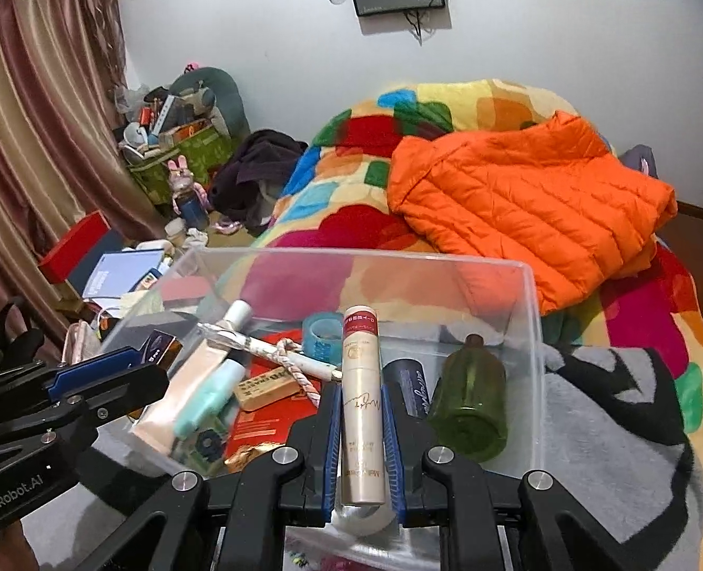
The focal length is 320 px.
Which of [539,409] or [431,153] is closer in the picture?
[539,409]

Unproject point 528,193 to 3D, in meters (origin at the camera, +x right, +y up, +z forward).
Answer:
(0.237, 0.130, 0.383)

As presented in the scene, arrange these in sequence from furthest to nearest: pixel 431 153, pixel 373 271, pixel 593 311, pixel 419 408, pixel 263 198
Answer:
pixel 263 198
pixel 431 153
pixel 593 311
pixel 373 271
pixel 419 408

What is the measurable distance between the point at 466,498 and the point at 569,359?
0.170 meters

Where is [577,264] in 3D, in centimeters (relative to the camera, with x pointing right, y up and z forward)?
(26.3, 3.0, 31.3)

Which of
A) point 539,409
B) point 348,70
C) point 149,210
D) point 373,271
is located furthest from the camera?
point 149,210

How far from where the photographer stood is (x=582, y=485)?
12.2cm

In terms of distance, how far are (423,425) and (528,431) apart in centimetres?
4.9

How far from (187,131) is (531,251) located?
1.698 meters

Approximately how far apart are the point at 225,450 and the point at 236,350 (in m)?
0.087

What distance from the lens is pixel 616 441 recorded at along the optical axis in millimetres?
126

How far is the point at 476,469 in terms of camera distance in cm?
6.6

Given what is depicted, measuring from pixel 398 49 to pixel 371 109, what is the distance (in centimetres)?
87.2

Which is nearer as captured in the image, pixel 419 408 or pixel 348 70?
pixel 419 408

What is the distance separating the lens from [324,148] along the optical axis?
0.732 m

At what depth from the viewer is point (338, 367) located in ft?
0.680

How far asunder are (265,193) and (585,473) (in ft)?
3.124

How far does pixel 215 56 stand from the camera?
4.518ft

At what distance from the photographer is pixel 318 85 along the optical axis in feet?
4.769

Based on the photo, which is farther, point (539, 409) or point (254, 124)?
point (254, 124)

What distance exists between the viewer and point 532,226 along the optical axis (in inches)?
14.34

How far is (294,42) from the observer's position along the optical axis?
4.236 ft

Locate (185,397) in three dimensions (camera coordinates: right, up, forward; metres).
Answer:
(-0.122, -0.079, 0.205)
